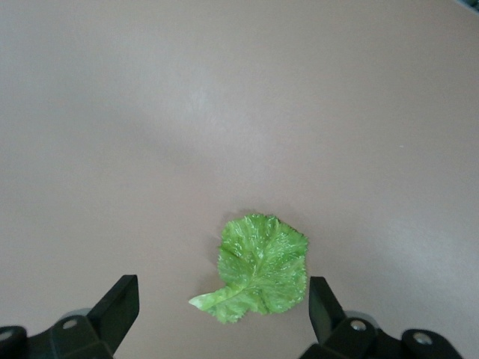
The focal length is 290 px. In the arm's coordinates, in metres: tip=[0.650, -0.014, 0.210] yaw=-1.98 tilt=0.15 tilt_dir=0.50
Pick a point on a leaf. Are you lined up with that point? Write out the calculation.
Leaf: at (259, 266)
Going straight down, the gripper lands at: (253, 233)
Error right in the image ≈ 0.006 m
Error up in the image ≈ -0.042 m
Image right, in the arm's axes = (cos(yaw), sin(yaw)) = (cos(-1.98), sin(-1.98)) = (-0.398, -0.917)
Image up, in the arm's axes = (-sin(yaw), cos(yaw)) = (0.917, -0.398)
Move = error right * image right + error up * image up = 0.006 * (-0.398, -0.917) + (-0.042) * (0.917, -0.398) = (-0.041, 0.011) m
Target = tip + move = (0.650, -0.014) + (-0.041, 0.011) = (0.609, -0.003) m
Distance to move = sqrt((-0.041)^2 + 0.011^2) = 0.042 m
Lined up (within 0.02 m)? 0.042 >= 0.02, so no
